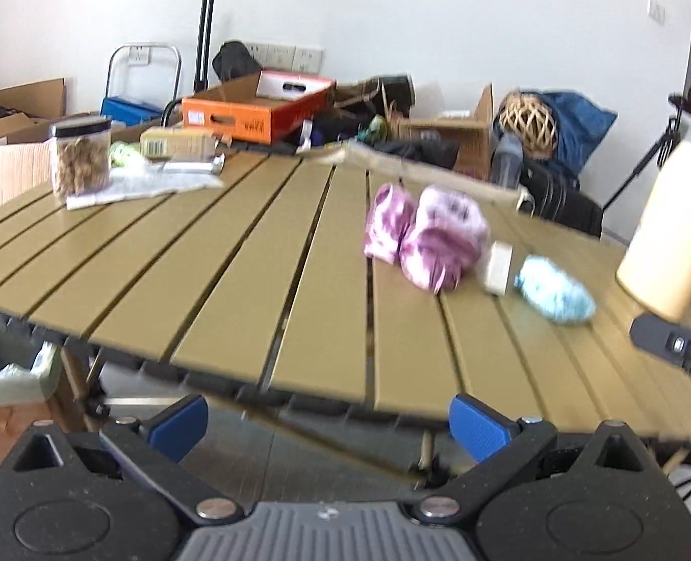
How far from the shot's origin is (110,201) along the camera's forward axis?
381 millimetres

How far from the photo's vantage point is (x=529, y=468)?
72 millimetres

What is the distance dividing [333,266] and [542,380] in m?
0.198

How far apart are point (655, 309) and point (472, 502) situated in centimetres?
55.7

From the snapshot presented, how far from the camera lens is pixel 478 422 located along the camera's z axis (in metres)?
0.111

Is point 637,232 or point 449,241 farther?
point 637,232

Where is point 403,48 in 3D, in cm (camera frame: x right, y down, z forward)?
(18.6, -73.1, 103.0)

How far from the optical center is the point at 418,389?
22.0 cm

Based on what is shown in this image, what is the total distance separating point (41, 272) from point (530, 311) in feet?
1.443

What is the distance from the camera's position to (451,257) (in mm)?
328

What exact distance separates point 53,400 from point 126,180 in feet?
1.005

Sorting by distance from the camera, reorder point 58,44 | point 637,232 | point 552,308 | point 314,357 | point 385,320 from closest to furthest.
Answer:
point 314,357 < point 385,320 < point 552,308 < point 637,232 < point 58,44

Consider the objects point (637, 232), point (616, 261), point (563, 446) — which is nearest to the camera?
point (563, 446)

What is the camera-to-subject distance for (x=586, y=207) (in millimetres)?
859

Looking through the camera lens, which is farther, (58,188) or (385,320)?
(58,188)

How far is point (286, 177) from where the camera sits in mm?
558

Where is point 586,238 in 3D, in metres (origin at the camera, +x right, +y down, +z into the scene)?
(0.493, -0.093, 0.665)

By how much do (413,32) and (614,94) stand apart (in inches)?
30.00

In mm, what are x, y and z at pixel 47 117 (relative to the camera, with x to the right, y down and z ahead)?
(-1157, -670, 1055)

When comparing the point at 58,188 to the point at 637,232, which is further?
the point at 637,232

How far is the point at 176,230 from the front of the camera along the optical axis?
34.5 cm

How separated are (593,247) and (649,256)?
0.654ft

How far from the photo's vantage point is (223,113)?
0.688 m
